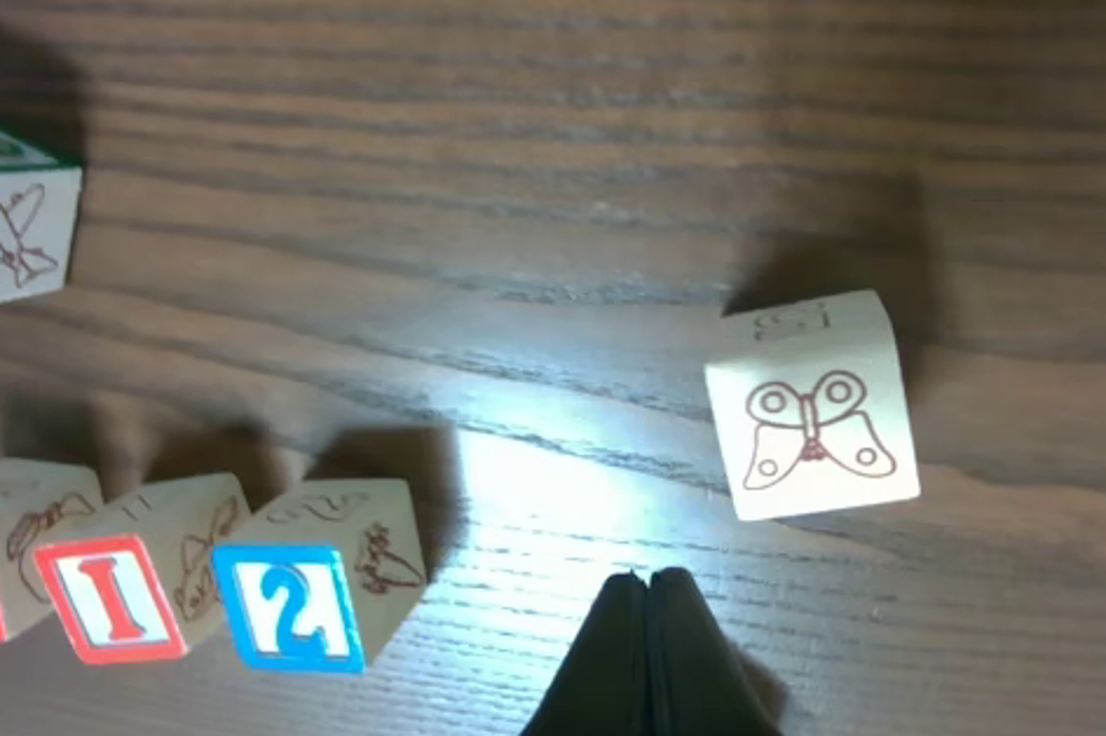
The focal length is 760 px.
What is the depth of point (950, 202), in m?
0.14
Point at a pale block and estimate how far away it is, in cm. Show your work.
Location: (319, 566)
Edge pixels: (219, 576), (425, 576)
Size in pixels = 425 - 219 = 206 px
Actual size ≈ 4.3 cm
Distance = focal length * actual size / size in pixels = 760 * 4.3 / 206 = 15.9 cm
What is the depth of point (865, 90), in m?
0.14
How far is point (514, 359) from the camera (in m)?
0.16
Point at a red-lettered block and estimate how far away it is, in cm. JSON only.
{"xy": [125, 568], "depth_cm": 15.8}
